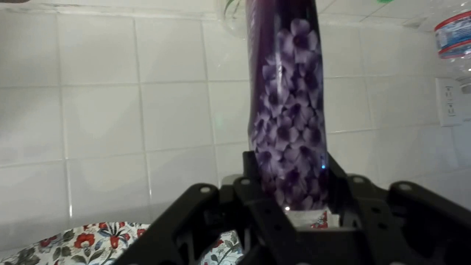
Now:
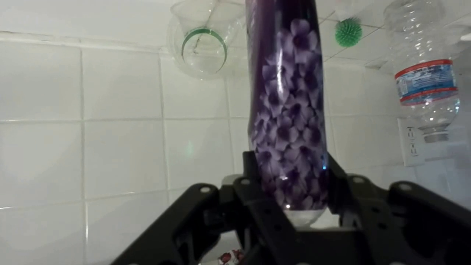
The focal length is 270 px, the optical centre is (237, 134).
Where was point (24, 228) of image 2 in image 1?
[100, 174]
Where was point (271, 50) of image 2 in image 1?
moved
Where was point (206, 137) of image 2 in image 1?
[246, 98]
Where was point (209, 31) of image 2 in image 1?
out of view
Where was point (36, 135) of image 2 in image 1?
[103, 97]
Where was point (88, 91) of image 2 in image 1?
[142, 57]
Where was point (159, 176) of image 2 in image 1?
[206, 132]
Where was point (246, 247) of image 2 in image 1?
on the gripper
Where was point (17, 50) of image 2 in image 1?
[81, 22]
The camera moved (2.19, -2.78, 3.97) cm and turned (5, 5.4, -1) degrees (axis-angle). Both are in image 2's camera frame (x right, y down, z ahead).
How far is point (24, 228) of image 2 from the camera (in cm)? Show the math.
Match in image 1: (100, 174)
Lens distortion: small
With the camera's turn undone = (100, 174) rotated by (-5, -5.4, 1) degrees = (63, 199)
Shift in x = 63 - 24 = 39 px
Pixels from centre = 63 - 237 = -174 px
Depth = (focal length * move right - pixels from centre * move ahead) / shift = (270 * 2.19 - (-174) * 3.97) / 39 = (591.3 - (-690.78)) / 39 = 1282.08 / 39 = 32.9 cm
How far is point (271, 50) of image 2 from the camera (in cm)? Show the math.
Match in image 1: it moved, so can't triangulate
Depth: about 14.0 cm
